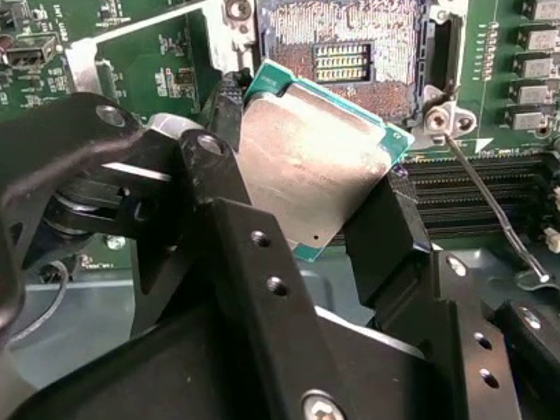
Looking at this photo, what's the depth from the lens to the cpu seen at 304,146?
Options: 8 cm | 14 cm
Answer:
14 cm
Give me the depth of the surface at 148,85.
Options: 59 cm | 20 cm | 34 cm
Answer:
20 cm
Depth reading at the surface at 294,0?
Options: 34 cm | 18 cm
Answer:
18 cm
